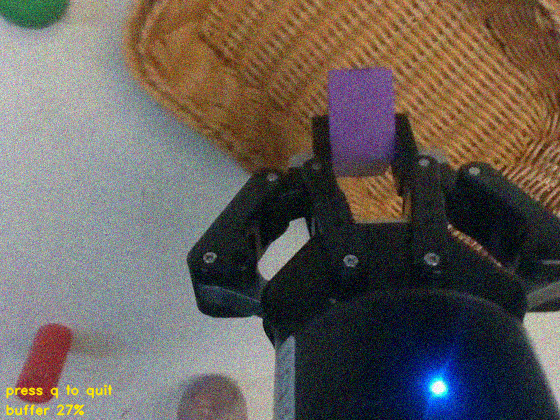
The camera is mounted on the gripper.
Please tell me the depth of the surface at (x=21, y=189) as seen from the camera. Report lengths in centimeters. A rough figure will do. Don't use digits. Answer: Thirty-eight centimetres.
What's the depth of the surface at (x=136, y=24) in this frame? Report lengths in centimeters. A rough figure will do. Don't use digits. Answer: Twenty-seven centimetres.
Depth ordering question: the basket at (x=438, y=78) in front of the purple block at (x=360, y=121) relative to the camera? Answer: Nope.
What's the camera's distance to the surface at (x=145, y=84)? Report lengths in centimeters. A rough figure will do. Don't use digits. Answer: Twenty-nine centimetres.
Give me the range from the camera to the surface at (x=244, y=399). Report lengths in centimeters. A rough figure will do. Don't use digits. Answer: Fifty centimetres.
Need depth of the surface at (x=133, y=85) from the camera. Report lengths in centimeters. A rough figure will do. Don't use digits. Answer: Thirty-five centimetres.
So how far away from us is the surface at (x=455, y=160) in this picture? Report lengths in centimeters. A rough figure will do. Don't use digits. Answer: Thirty-nine centimetres.
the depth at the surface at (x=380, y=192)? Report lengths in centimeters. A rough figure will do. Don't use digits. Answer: Forty centimetres.
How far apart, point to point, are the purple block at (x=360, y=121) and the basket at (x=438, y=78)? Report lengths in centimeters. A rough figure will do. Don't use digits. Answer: Eighteen centimetres.
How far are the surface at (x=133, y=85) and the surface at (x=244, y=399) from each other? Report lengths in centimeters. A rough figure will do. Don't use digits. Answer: Thirty-one centimetres.
